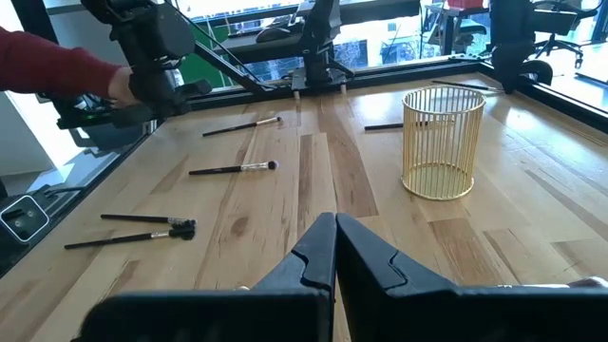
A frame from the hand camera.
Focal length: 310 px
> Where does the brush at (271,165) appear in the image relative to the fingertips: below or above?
The brush at (271,165) appears above the fingertips in the image.
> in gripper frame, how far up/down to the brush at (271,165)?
Move 9.1 centimeters down.
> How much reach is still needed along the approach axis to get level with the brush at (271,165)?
Approximately 32.2 centimeters.
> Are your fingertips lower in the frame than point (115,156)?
Yes.
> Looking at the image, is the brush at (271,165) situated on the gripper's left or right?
Easy: left.
